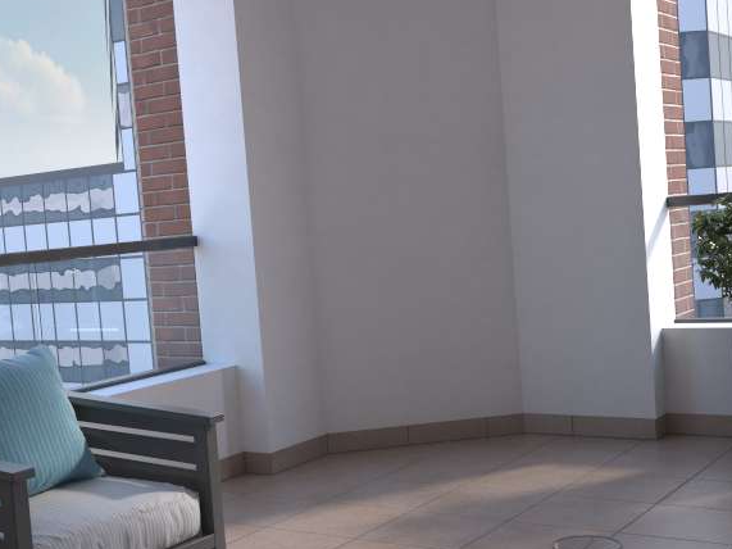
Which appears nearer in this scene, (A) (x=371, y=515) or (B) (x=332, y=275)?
(A) (x=371, y=515)

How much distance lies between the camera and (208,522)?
3.31 meters

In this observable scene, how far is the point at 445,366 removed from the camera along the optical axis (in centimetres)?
559

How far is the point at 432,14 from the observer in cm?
552

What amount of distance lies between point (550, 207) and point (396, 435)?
132cm

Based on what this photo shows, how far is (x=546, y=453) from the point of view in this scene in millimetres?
5217

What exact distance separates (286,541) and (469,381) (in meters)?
1.82

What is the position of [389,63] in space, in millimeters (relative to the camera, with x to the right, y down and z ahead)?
(106, -1007, 5477)

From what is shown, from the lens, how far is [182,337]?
5.15 metres

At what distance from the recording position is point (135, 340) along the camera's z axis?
4.88m

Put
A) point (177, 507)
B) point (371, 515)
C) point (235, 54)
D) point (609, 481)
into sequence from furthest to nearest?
1. point (235, 54)
2. point (609, 481)
3. point (371, 515)
4. point (177, 507)

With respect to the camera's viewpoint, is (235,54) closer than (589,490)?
No

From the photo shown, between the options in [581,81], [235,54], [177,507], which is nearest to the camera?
[177,507]

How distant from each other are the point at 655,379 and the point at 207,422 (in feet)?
9.01

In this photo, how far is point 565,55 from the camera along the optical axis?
5.42 meters

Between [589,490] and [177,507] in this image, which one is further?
[589,490]

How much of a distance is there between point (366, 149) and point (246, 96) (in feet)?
2.31

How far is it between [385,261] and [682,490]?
177 centimetres

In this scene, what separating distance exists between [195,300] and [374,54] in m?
1.45

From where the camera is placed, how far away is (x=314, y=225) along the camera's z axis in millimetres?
5427

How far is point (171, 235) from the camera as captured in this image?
530 cm

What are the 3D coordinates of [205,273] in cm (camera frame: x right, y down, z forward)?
(-74, 0, 521)

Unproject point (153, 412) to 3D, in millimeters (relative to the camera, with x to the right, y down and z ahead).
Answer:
(-640, 415, 3376)
